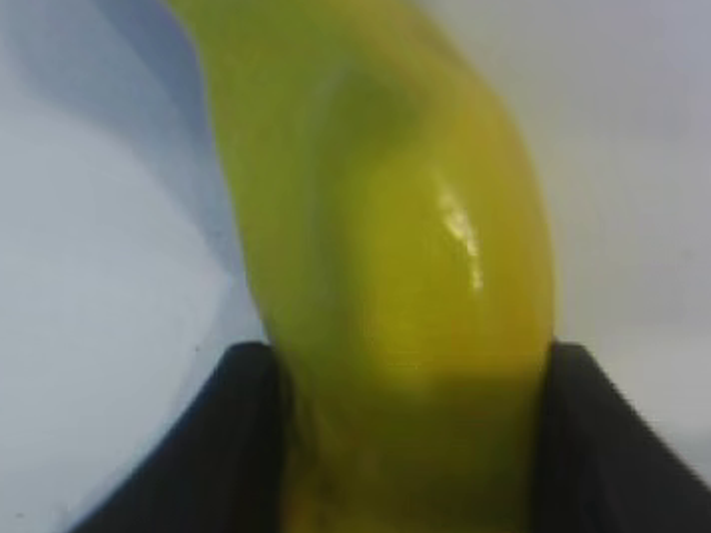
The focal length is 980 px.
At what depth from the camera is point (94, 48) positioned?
132mm

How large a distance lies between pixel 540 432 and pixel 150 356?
7.3cm

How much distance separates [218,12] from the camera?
10.6 centimetres

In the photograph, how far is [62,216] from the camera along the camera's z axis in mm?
146

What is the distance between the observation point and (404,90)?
0.319ft

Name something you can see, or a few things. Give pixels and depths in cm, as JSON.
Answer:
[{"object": "banana", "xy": [370, 254], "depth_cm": 10.0}]

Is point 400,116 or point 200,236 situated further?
point 200,236

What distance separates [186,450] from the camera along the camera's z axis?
0.312 feet

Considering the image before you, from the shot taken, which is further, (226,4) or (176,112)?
(176,112)

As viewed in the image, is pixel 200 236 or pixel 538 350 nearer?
pixel 538 350

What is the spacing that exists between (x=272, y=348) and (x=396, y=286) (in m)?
0.022

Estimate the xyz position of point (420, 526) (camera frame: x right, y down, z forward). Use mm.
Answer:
(7, 27, 108)

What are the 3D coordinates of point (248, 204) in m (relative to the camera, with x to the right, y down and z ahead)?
(-0.012, -0.007, 0.108)

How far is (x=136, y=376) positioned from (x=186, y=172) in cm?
3.6

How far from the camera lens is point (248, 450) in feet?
0.311

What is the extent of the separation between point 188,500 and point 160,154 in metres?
0.064

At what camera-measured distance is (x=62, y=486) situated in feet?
0.558

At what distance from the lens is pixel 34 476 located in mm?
170
